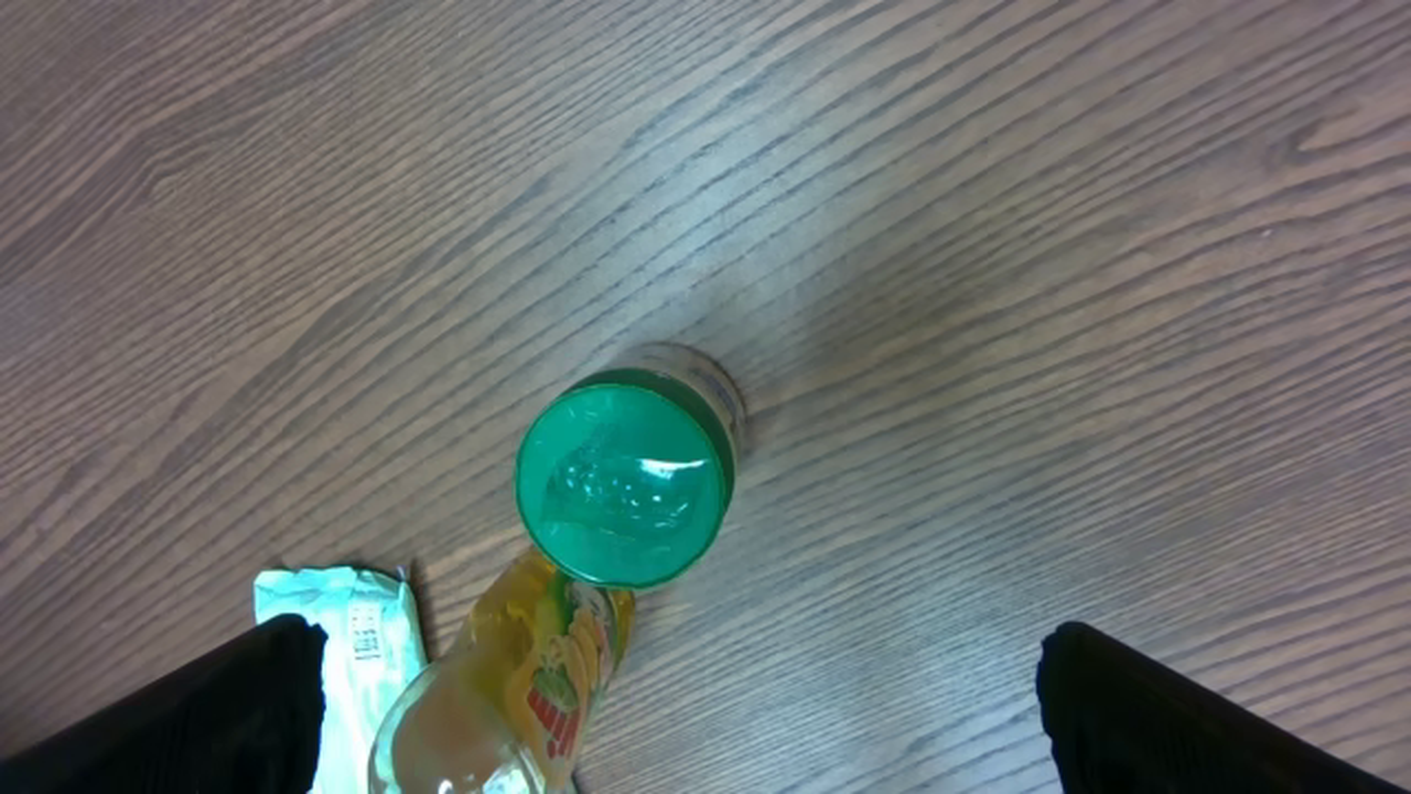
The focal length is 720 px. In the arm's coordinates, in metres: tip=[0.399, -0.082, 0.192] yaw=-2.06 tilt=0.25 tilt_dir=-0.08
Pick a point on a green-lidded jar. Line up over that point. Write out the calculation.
Green-lidded jar: at (629, 451)
Where the gripper would land: (751, 382)
Gap right in the image ≈ -0.033 m
Gap up in the image ≈ -0.006 m
Image right, in the arm's axes = (cos(yaw), sin(yaw)) = (cos(-2.06), sin(-2.06)) = (-0.470, -0.883)
Image up, in the arm's axes = (-sin(yaw), cos(yaw)) = (0.883, -0.470)
Move = gap right × image right + gap up × image up = -0.033 × (-0.470, -0.883) + (-0.006) × (0.883, -0.470) = (0.010, 0.032) m
New position = tip + move = (0.399, -0.082) + (0.010, 0.032) = (0.409, -0.050) m
Length of the move = √(0.010² + 0.032²) = 0.034 m
Already lined up (within 0.02 m)? 0.034 ≥ 0.02, so no
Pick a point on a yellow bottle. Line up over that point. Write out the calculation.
Yellow bottle: at (481, 728)
Where the gripper would land: (751, 382)
Gap right in the image ≈ -0.074 m
Gap up in the image ≈ -0.087 m
Image right, in the arm's axes = (cos(yaw), sin(yaw)) = (cos(-2.06), sin(-2.06)) = (-0.470, -0.883)
Image up, in the arm's axes = (-sin(yaw), cos(yaw)) = (0.883, -0.470)
Move = gap right × image right + gap up × image up = -0.074 × (-0.470, -0.883) + (-0.087) × (0.883, -0.470) = (-0.042, 0.106) m
New position = tip + move = (0.399, -0.082) + (-0.042, 0.106) = (0.357, 0.024) m
Length of the move = √((-0.042)² + 0.106²) = 0.114 m
Already lined up (within 0.02 m)? 0.114 ≥ 0.02, so no
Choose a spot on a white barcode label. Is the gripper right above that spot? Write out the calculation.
White barcode label: at (364, 616)
Where the gripper would land: (751, 382)
Gap right in the image ≈ -0.163 m
Gap up in the image ≈ -0.104 m
Image right, in the arm's axes = (cos(yaw), sin(yaw)) = (cos(-2.06), sin(-2.06)) = (-0.470, -0.883)
Image up, in the arm's axes = (-sin(yaw), cos(yaw)) = (0.883, -0.470)
Move = gap right × image right + gap up × image up = -0.163 × (-0.470, -0.883) + (-0.104) × (0.883, -0.470) = (-0.015, 0.193) m
New position = tip + move = (0.399, -0.082) + (-0.015, 0.193) = (0.384, 0.111) m
Length of the move = √((-0.015)² + 0.193²) = 0.194 m
Lined up (within 0.02 m)? 0.194 ≥ 0.02, so no
